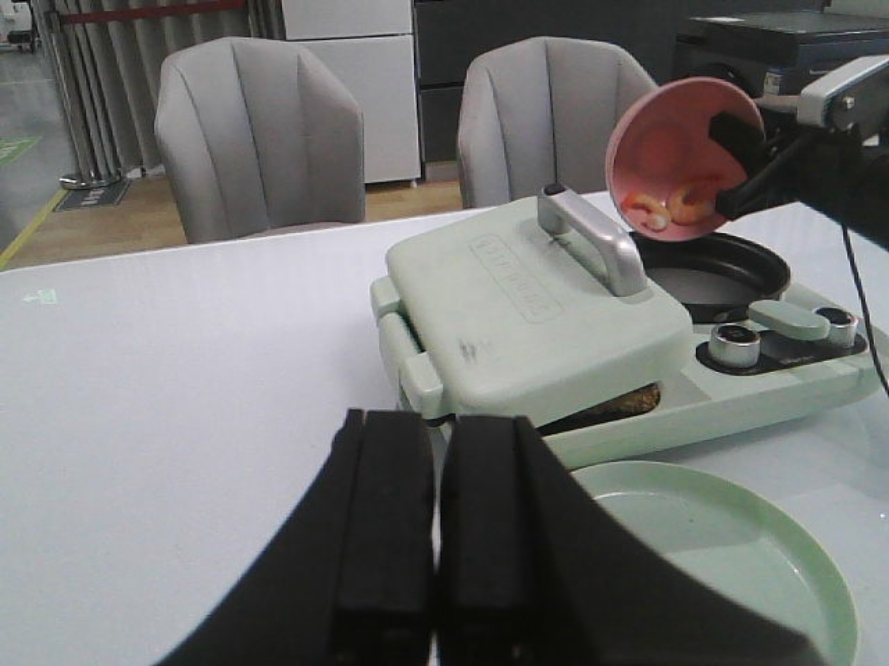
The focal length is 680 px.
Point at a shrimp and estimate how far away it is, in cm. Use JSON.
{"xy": [656, 218], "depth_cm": 57.8}
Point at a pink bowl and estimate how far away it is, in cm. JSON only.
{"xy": [661, 153], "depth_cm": 59.8}
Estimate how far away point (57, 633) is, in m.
0.388
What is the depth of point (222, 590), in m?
0.411
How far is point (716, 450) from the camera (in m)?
0.501
